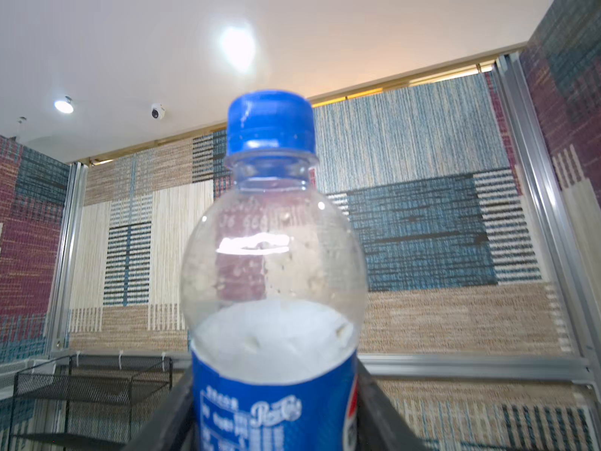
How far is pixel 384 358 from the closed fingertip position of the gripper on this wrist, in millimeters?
488

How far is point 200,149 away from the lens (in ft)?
2.26

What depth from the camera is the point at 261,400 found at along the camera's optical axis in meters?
0.06

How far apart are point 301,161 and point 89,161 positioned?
1.02 m

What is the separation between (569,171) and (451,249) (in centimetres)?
21.0

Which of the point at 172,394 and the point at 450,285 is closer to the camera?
the point at 172,394

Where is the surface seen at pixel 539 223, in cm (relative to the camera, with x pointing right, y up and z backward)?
(43.8, 0.5, -51.6)

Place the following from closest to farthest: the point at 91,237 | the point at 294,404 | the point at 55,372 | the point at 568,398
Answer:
the point at 294,404 < the point at 568,398 < the point at 55,372 < the point at 91,237

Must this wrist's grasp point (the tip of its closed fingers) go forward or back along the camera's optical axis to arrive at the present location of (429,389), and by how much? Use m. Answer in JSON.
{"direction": "forward", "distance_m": 0.420}

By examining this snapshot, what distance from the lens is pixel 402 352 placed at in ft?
1.74

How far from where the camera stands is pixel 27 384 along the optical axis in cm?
51.4

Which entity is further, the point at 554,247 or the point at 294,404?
the point at 554,247

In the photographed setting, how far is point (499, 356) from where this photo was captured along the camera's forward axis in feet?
1.63

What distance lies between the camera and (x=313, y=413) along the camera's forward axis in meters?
0.06

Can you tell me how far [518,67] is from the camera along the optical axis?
1.808 feet

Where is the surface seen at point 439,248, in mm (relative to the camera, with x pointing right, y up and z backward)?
(278, -43, -546)

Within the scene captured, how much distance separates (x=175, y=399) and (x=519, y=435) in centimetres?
64.9

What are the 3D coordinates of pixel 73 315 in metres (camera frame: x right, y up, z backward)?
(-0.666, -0.246, -0.686)

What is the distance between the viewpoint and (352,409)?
0.07 m

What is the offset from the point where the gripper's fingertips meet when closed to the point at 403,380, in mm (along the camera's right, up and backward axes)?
(209, -236, -429)

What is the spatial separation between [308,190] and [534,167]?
0.63m

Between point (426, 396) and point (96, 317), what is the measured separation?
2.738ft

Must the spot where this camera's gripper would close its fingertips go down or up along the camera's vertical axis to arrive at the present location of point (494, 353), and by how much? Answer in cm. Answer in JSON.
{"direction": "down", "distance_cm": 16.9}

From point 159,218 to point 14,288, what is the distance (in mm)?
402

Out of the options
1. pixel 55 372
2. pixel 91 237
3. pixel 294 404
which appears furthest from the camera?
pixel 91 237

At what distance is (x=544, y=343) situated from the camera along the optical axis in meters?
0.49

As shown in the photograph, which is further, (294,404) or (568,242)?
(568,242)
